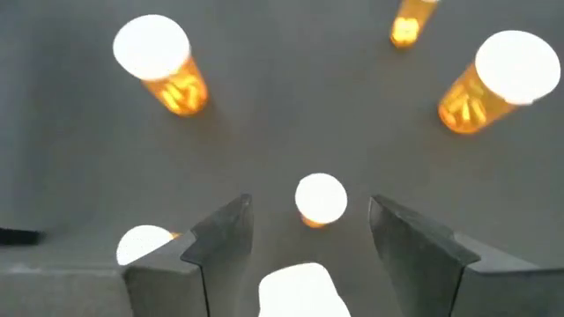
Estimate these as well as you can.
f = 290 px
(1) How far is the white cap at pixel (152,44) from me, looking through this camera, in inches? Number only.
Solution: 7.4
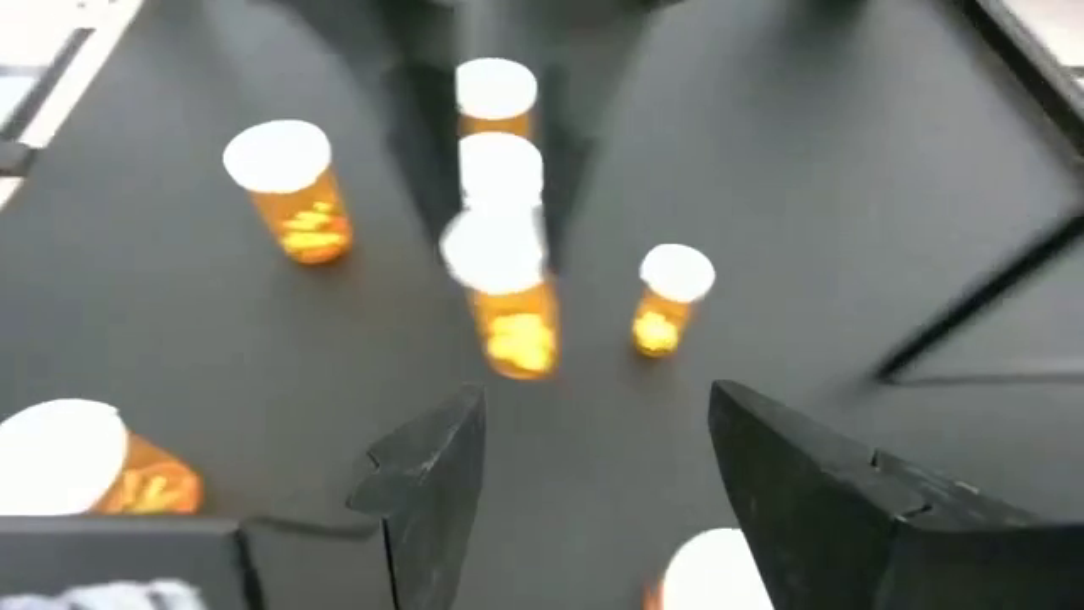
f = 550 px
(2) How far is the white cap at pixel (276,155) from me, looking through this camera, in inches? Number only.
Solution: 10.5
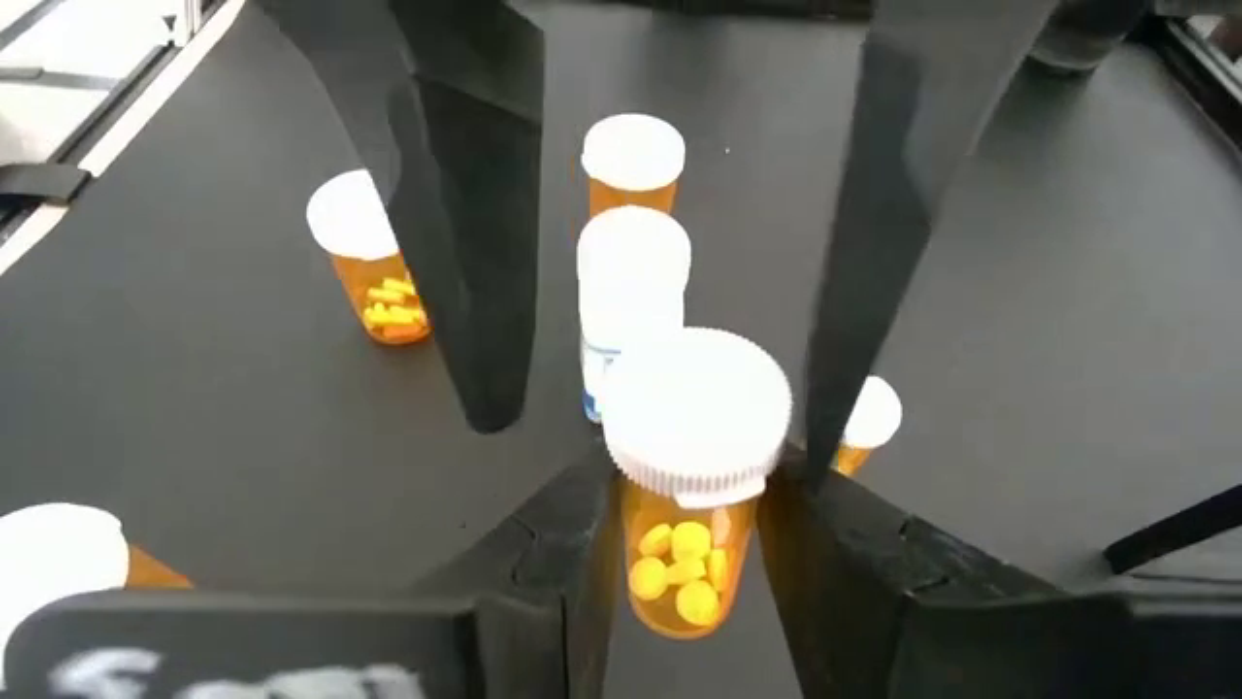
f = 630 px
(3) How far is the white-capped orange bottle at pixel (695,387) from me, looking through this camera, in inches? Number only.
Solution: 3.3
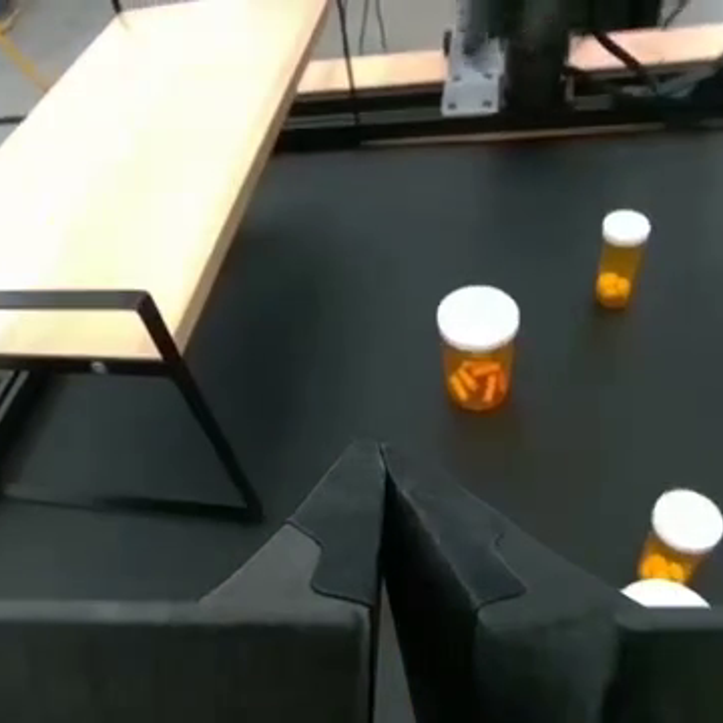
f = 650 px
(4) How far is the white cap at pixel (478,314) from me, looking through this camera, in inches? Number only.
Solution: 14.6
